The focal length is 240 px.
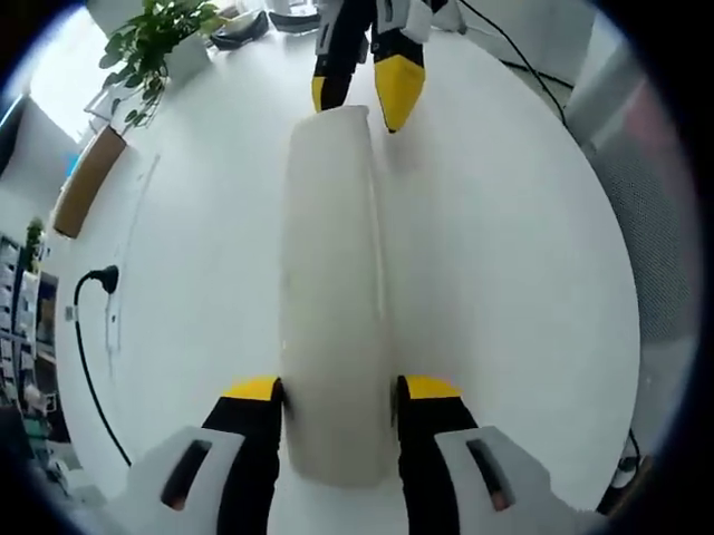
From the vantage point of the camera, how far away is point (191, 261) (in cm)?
16.7

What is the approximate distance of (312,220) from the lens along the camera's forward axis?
0.391 feet

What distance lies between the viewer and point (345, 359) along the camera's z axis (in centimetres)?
9.9

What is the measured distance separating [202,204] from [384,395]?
212 mm

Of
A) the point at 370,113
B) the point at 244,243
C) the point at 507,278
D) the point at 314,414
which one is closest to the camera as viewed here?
the point at 314,414

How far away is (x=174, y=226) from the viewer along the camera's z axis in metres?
0.184

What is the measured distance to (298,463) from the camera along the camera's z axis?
8.9 centimetres

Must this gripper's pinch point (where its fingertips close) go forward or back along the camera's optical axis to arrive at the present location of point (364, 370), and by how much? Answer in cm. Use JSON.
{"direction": "back", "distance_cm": 2.6}

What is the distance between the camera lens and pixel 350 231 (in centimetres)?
11.5

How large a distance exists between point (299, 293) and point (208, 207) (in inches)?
5.56

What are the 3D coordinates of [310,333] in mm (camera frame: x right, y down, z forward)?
(-18, 29, 105)

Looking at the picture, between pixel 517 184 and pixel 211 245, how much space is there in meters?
0.248

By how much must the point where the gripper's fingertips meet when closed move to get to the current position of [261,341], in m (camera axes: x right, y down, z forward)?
(-0.054, -0.005, 0.015)

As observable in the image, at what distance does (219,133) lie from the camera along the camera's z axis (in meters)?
0.218

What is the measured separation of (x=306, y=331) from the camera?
0.346ft

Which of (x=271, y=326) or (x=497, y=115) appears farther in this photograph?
(x=497, y=115)

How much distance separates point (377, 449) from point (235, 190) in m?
0.211

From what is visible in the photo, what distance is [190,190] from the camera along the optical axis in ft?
0.639

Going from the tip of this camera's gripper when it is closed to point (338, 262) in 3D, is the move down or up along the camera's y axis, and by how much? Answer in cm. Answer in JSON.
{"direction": "up", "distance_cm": 5.4}

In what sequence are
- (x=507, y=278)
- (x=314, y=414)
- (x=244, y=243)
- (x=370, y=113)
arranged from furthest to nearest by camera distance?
1. (x=370, y=113)
2. (x=244, y=243)
3. (x=507, y=278)
4. (x=314, y=414)

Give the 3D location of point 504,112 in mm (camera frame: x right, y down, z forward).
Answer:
(164, -167, 166)

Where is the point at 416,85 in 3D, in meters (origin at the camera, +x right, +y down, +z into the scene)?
(0.039, -0.107, 0.101)

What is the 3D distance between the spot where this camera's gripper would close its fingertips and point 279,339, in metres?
0.044

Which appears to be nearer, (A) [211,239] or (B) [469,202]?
(B) [469,202]

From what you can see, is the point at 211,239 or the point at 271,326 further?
the point at 211,239

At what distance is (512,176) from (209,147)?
307 millimetres

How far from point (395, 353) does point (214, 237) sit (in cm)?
15.9
